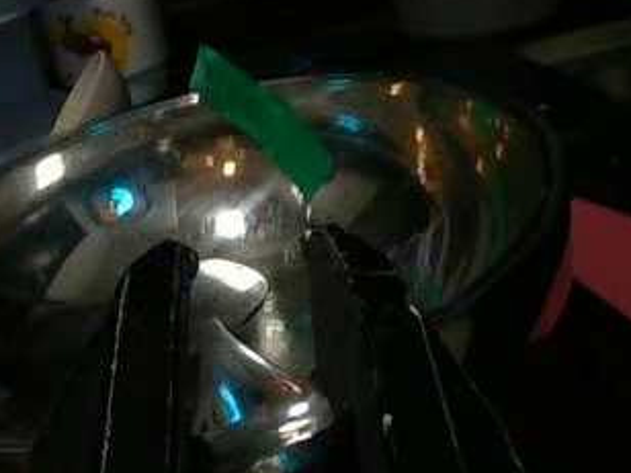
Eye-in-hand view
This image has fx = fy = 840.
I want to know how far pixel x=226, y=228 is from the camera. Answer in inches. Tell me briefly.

Roughly 9 inches.

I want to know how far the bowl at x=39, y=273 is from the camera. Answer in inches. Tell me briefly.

Roughly 9 inches.

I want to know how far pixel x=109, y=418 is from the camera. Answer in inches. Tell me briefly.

Roughly 3 inches.

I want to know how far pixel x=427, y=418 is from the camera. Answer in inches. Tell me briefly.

Roughly 3 inches.

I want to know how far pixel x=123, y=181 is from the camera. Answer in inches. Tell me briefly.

Roughly 9 inches.

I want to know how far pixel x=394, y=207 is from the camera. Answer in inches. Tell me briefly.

Roughly 8 inches.

